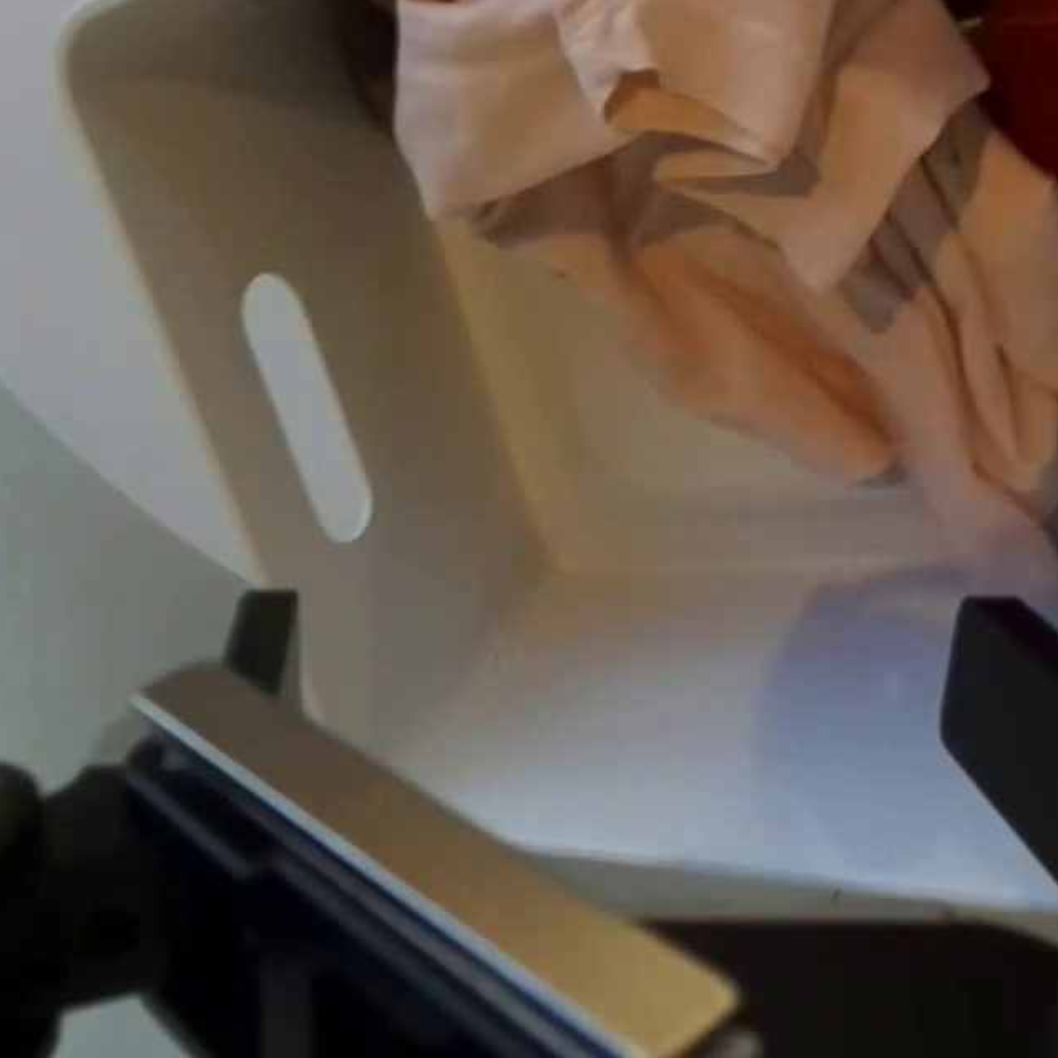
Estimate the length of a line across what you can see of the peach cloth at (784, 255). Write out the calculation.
Actual size: about 13.7 cm
Edge pixels: (673, 400), (957, 32)
Apparent size = sqrt((957 - 673)^2 + (400 - 32)^2) = 465 px
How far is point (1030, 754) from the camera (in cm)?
14.2
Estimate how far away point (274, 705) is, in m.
0.12
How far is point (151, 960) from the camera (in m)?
0.11
